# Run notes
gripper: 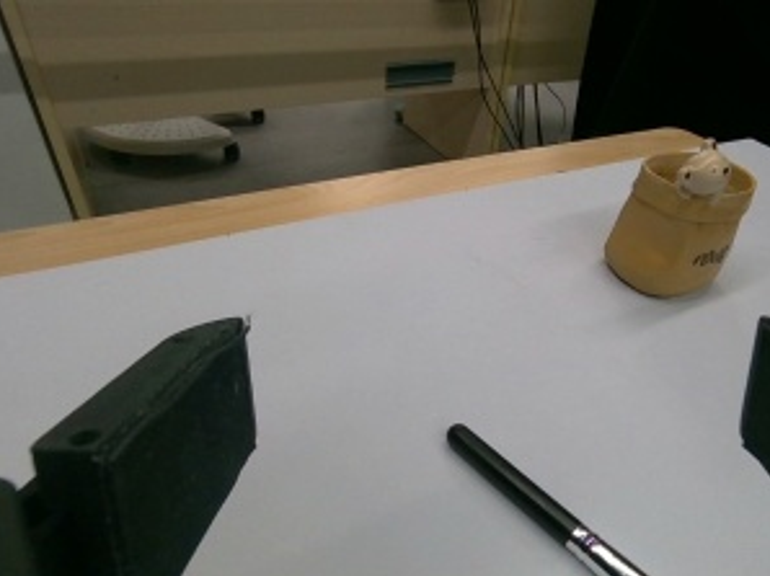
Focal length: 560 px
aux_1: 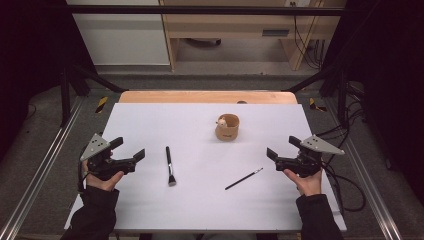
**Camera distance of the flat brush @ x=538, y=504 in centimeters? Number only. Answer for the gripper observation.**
23.9

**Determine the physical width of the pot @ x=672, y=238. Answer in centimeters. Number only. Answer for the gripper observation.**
7.4

